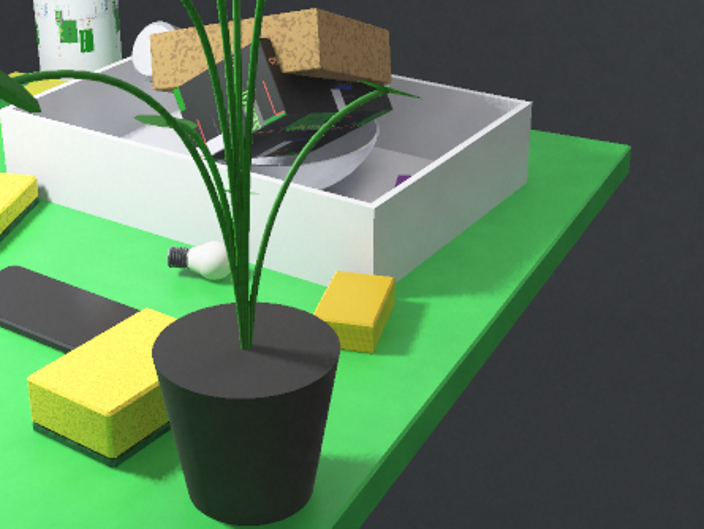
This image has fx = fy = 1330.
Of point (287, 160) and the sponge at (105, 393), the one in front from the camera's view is the sponge at (105, 393).
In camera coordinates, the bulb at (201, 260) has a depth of 100 centimetres.
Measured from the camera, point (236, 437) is 71 centimetres away.
